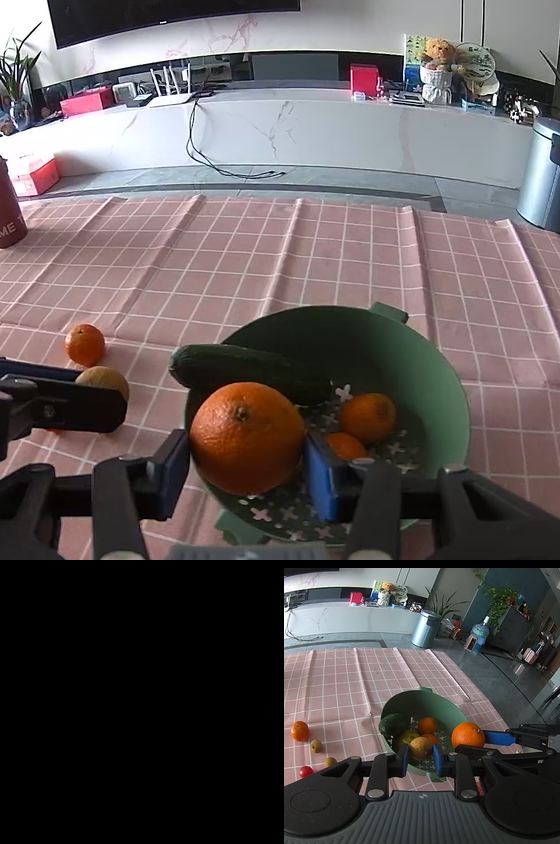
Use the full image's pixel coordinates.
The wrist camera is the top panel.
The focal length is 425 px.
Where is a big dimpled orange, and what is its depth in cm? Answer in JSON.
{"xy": [247, 437], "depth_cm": 12.7}
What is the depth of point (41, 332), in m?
0.476
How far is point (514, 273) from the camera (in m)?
0.475
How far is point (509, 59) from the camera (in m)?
1.275
